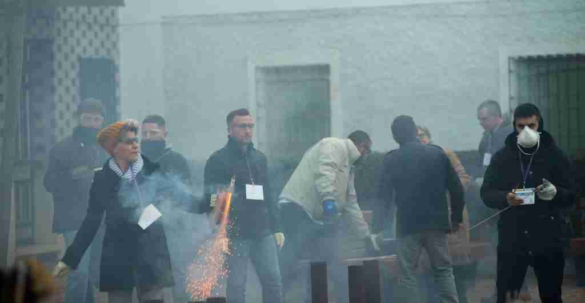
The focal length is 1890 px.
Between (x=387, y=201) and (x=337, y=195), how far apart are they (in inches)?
63.3

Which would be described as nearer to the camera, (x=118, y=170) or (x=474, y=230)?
(x=118, y=170)

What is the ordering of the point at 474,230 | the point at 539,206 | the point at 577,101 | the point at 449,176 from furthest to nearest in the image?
1. the point at 577,101
2. the point at 474,230
3. the point at 449,176
4. the point at 539,206

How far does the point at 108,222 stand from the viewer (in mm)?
12364

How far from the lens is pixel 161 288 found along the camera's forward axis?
1213cm

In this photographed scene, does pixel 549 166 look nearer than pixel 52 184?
Yes

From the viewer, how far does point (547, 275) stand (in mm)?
12089

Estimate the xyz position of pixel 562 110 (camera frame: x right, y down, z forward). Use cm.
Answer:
(363, -55, 2546)

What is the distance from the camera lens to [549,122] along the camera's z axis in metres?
25.6

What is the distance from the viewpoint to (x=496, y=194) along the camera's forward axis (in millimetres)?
12502

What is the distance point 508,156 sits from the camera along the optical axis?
40.7 feet

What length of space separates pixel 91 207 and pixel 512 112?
44.7ft

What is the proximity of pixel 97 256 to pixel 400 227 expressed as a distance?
2.99m

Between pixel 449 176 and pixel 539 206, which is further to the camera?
pixel 449 176

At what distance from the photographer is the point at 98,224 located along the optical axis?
40.9ft

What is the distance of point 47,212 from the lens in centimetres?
2453

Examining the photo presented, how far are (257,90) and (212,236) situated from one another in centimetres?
1150

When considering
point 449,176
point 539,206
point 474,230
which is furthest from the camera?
point 474,230

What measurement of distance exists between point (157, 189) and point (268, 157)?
41.0 feet

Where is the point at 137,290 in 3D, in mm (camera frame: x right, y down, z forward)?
(-996, 896, 12196)

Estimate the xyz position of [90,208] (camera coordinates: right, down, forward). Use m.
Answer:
(-1.33, 0.37, 12.46)

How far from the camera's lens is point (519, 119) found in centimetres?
1238

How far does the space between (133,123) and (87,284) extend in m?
3.33
